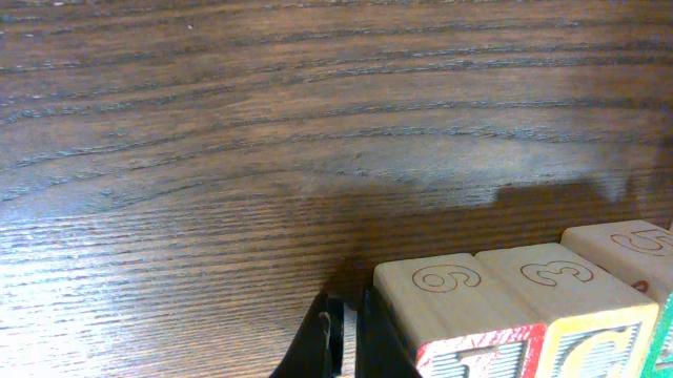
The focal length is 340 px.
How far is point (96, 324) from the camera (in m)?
0.087
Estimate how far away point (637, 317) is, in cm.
7.8
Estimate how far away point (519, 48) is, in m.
0.083
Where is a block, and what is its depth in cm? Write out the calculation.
Position in the image: (470, 329)
Opposite edges: (392, 316), (536, 316)
Size in the image = 536 - 392 = 144 px
True size ~ 3.2 cm
Depth = focal length * true size / size in the image = 340 * 3.2 / 144 = 7.6 cm
